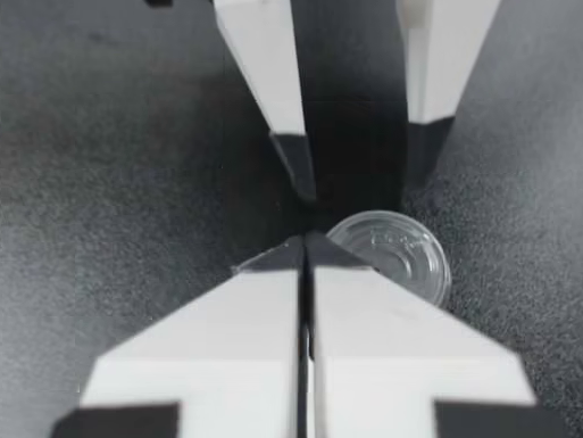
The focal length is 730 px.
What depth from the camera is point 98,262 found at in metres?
0.27

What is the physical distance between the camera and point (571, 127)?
0.29 m

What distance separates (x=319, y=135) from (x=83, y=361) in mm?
123

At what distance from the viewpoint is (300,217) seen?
27.2cm

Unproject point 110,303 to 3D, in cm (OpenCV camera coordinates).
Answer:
(-6.5, 3.0, 26.1)

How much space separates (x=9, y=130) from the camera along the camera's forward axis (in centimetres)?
29.5

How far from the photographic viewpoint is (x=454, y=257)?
0.866 feet

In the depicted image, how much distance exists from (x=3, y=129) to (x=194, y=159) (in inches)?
3.16

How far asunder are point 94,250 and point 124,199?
2.3 centimetres

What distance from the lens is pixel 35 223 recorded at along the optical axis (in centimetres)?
27.5

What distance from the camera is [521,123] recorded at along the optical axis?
28.9cm

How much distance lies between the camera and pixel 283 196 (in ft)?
0.91

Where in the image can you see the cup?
[393,253]

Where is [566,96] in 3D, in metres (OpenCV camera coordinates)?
(0.112, -0.050, 0.294)

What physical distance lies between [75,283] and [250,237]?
0.07 meters
